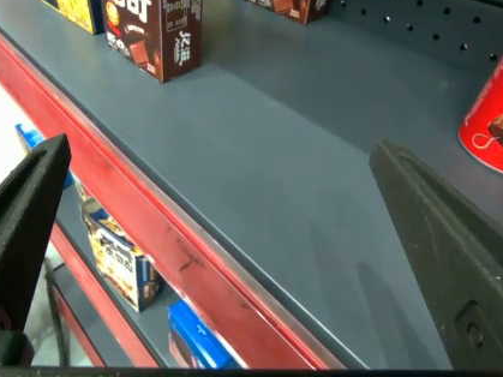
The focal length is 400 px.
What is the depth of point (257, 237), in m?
0.236
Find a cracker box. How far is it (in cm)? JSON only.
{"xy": [123, 264], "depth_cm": 56.4}
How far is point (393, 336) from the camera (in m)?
0.195
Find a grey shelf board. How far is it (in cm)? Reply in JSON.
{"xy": [251, 136], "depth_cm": 29.8}
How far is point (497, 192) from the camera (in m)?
0.259
